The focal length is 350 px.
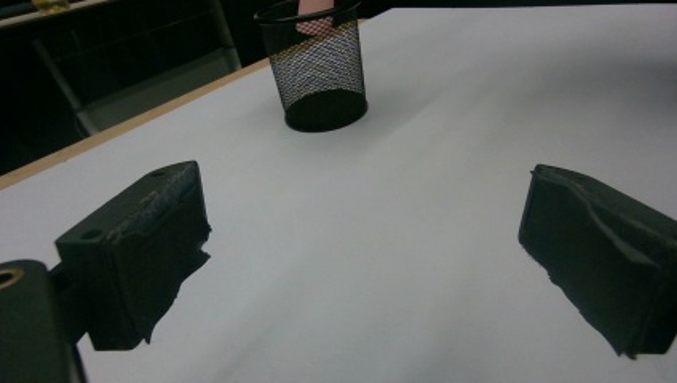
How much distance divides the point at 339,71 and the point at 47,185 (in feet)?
0.95

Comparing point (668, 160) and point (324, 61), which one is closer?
point (668, 160)

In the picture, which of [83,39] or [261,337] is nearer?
[261,337]

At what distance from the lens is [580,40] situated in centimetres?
39.6

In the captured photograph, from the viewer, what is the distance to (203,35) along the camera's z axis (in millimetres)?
1723

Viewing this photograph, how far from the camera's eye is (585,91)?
302 millimetres

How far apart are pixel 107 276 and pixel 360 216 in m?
0.17

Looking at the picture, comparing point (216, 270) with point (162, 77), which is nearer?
point (216, 270)

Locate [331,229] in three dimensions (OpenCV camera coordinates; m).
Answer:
(-0.003, 0.024, 0.215)

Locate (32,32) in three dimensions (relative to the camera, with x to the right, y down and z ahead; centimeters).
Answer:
(-72.7, -37.8, 82.2)

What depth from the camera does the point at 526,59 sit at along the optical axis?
14.83 inches

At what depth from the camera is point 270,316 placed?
171 millimetres

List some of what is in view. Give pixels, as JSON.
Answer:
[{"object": "mesh cup", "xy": [321, 72]}]

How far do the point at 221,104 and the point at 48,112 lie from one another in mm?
1364

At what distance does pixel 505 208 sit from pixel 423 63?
0.26 meters

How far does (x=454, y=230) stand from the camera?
0.650 feet

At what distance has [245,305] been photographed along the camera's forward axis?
179 millimetres

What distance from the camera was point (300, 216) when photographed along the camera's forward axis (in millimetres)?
228
